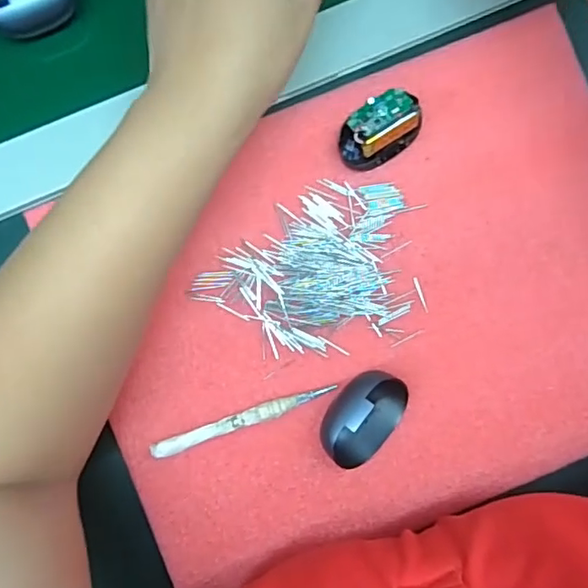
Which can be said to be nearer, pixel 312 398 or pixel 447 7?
pixel 312 398

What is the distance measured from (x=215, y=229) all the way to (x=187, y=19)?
0.386 feet

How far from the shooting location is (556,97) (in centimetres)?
35.2

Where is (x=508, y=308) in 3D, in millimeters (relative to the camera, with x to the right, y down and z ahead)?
(131, 9, 343)

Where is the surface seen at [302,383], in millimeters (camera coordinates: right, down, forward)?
(6, 53, 334)

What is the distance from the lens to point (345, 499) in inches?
13.07

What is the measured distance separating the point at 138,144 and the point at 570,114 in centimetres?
26.2

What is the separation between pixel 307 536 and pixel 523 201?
240 millimetres

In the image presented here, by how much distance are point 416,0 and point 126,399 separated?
0.308 m

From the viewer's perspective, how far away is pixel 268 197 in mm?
343

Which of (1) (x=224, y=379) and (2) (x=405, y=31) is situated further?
(2) (x=405, y=31)

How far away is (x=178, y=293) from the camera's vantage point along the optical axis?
33.7cm

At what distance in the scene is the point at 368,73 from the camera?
35.7 centimetres

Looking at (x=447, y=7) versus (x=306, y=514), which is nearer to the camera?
(x=306, y=514)

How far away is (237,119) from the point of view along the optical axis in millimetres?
265

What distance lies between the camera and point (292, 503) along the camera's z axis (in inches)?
13.00

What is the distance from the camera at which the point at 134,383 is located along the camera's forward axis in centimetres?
33.2

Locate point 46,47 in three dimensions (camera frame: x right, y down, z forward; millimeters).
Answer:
(-281, -281, 664)

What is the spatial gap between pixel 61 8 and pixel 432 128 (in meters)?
0.235

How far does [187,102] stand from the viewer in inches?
10.09

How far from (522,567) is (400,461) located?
0.357ft
